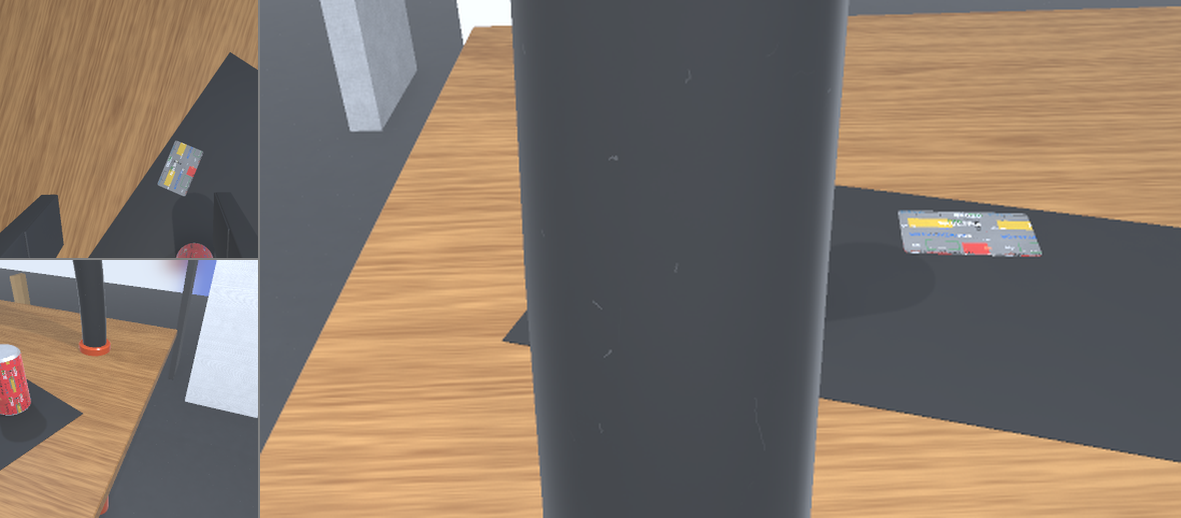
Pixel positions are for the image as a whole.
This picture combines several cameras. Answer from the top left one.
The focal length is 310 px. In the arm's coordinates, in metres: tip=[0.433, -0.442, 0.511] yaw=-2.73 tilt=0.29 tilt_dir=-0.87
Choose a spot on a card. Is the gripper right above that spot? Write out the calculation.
Card: pixel (180, 168)
Spot straight below the gripper: (181, 170)
Gap right in the picture ≈ -0.002 m
Gap up in the picture ≈ 0.003 m
Picture right, in the arm's axes = (cos(yaw), sin(yaw)) = (cos(-2.73), sin(-2.73)) = (-0.916, -0.400)
Picture up, in the arm's axes = (-sin(yaw), cos(yaw)) = (0.400, -0.916)
Move = gap right · picture right + gap up · picture up = -0.002 · (-0.916, -0.400) + 0.003 · (0.400, -0.916) = (0.003, -0.002) m
Goal = tip + move = (0.433, -0.442) + (0.003, -0.002) = (0.436, -0.444) m
Distance to move = √(0.003² + (-0.002)²) = 0.004 m
Lined up (within 0.02 m)? 0.004 < 0.02, so yes
